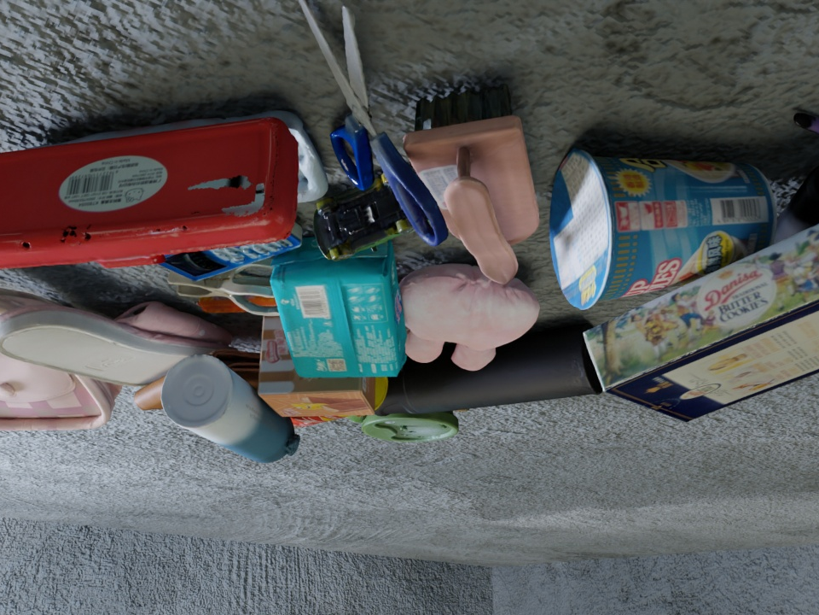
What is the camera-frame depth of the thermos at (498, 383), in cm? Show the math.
Edge pixels: (375, 411), (600, 384)
True size across the view ≈ 23.0 cm
Apparent size = √((600 − 375)² + (411 − 384)²) = 227 px
Focal length ≈ 780 px
Distance = focal length × true size ÷ apparent size = 780 × 23.0 ÷ 227 = 79.0 cm
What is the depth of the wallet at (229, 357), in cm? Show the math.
Edge pixels: (134, 394), (259, 367)
True size across the view ≈ 12.9 cm
Apparent size = √((259 − 134)² + (394 − 367)²) = 128 px
Distance = focal length × true size ÷ apparent size = 780 × 12.9 ÷ 128 = 78.6 cm
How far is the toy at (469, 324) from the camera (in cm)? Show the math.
Edge pixels: (403, 311), (539, 311)
True size across the view ≈ 11.8 cm
Apparent size = 539 − 403 = 136 px
Distance = focal length × true size ÷ apparent size = 780 × 11.8 ÷ 136 = 67.7 cm
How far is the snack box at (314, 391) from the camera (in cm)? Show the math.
Edge pixels: (261, 327), (384, 397)
True size across the view ≈ 13.1 cm
Apparent size = √((384 − 261)² + (397 − 327)²) = 142 px
Distance = focal length × true size ÷ apparent size = 780 × 13.1 ÷ 142 = 72.0 cm
